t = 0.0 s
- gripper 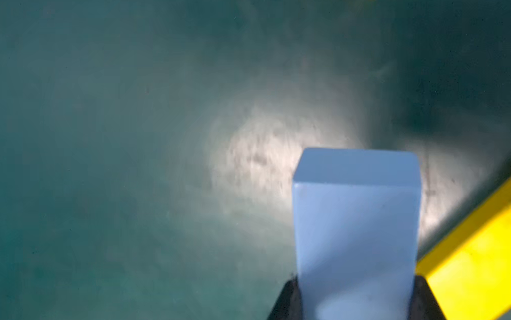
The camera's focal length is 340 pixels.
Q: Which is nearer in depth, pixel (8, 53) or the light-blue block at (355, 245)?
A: The light-blue block at (355, 245).
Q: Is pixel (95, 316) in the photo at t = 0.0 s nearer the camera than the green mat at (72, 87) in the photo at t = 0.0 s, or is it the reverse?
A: It's the green mat at (72, 87) in the photo at t = 0.0 s.
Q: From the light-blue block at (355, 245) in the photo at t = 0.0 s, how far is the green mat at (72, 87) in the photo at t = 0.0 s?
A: It comes to 15.5 cm.
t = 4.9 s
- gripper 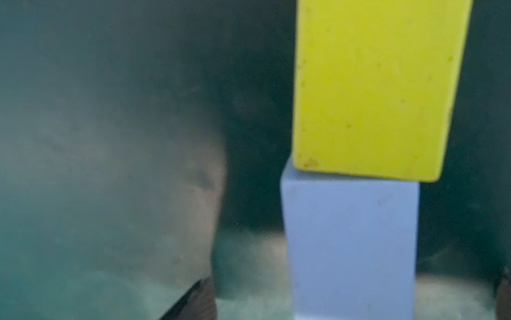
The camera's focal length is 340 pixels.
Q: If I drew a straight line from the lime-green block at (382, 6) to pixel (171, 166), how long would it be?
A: Estimated: 6.5 cm.
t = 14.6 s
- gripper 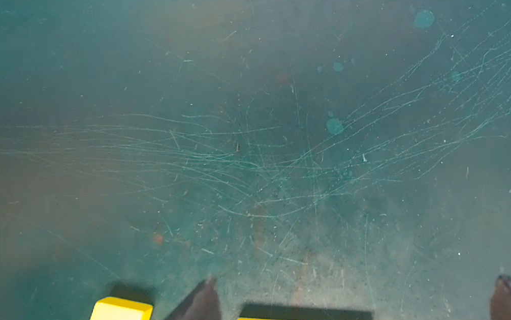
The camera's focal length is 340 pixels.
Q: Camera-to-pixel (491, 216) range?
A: Somewhere near 23.0 cm.
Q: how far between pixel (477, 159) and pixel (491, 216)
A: ~4.2 cm
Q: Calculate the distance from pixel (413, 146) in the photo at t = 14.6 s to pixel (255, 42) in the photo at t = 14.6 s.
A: Just about 15.2 cm.
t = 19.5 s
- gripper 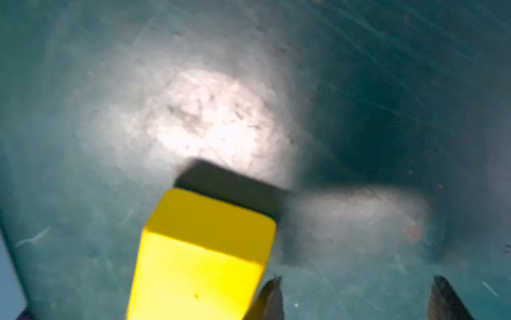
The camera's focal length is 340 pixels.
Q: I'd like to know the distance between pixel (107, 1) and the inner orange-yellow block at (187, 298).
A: approx 6.9 cm
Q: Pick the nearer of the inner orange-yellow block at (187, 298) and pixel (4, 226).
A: The inner orange-yellow block at (187, 298) is nearer the lens.
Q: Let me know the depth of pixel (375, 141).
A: The camera is 8.1 cm from pixel (375, 141).
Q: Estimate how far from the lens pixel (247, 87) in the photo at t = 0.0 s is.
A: It's about 14.8 cm away.
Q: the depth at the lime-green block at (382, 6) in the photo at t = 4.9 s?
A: The depth is 5.2 cm.
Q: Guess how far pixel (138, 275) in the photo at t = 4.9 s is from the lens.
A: Approximately 11.3 cm.
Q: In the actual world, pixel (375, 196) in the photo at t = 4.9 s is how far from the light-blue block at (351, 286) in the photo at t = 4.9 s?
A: Around 2.2 cm.
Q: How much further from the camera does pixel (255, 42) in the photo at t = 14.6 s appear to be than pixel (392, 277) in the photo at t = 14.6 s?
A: Just about 4.7 cm.
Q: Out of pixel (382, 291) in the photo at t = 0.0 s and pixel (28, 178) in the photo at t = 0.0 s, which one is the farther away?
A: Pixel (28, 178) in the photo at t = 0.0 s is further away.
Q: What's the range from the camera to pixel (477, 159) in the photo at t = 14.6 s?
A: Looks like 23.8 cm.
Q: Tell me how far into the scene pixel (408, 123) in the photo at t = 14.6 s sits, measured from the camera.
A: Somewhere near 25.2 cm.
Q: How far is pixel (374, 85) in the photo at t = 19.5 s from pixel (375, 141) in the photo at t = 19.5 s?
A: Just about 1.4 cm.
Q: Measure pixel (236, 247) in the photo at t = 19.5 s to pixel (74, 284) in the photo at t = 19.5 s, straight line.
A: Estimated: 6.6 cm.
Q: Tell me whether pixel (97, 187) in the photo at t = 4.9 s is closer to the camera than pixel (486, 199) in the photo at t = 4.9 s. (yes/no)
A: no
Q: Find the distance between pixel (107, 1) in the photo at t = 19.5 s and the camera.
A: Roughly 7.9 cm.
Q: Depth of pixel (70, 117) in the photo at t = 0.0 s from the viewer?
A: Pixel (70, 117) in the photo at t = 0.0 s sits about 18.8 cm away.
